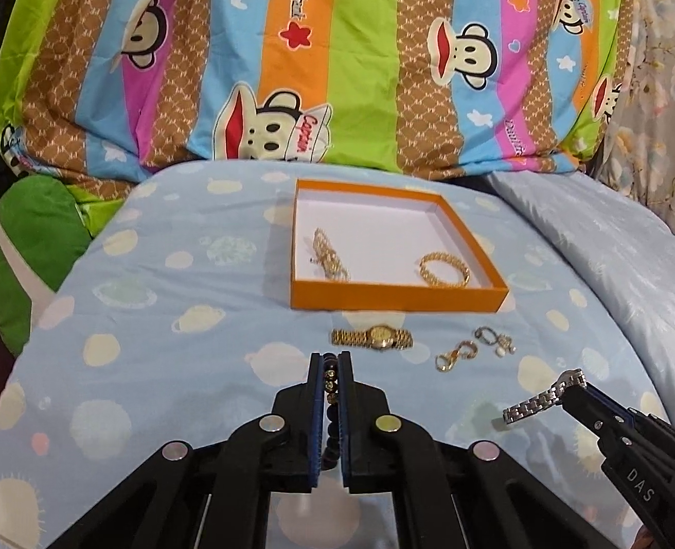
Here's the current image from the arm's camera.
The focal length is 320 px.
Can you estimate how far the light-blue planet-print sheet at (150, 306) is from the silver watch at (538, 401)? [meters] About 0.310 m.
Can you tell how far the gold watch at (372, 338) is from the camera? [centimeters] About 24.5 cm.
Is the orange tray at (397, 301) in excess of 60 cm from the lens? No.
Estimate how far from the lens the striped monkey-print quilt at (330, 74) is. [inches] About 20.7 in.
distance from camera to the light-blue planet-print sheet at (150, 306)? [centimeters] About 23.7 cm.
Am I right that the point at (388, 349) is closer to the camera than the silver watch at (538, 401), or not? No.
